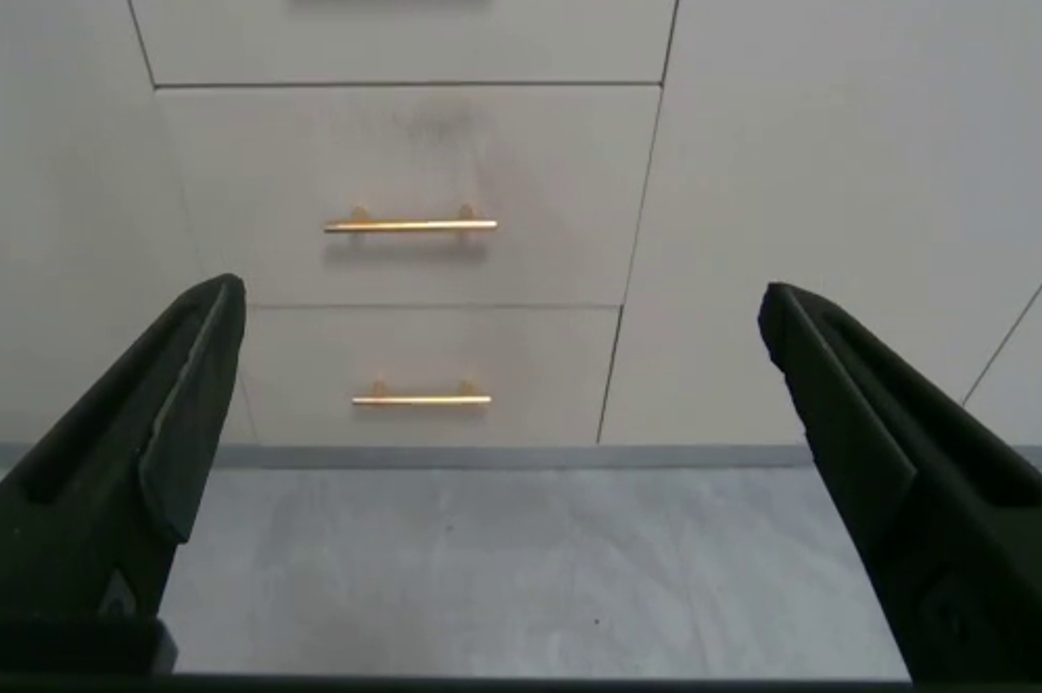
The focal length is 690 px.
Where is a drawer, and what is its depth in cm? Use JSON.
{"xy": [259, 11], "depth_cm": 48.8}
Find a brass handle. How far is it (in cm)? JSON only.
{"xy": [358, 224], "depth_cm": 58.5}
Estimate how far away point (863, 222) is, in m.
0.602
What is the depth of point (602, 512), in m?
0.832
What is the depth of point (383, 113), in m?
0.537
